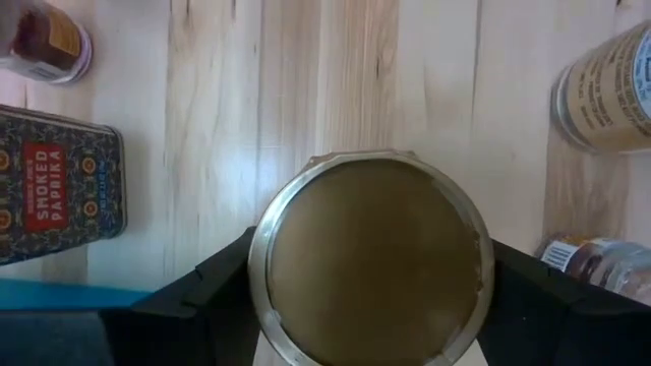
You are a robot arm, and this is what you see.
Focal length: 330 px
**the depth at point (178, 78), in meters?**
Looks like 0.193 meters.

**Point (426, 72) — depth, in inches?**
Its depth is about 7.4 inches.

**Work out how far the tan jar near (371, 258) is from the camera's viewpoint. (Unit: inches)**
3.2 inches, roughly.

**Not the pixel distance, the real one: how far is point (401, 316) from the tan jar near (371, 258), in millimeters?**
15 millimeters or so.

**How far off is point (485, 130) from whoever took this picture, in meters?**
Somewhere near 0.190 meters.

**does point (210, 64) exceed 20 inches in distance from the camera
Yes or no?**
no

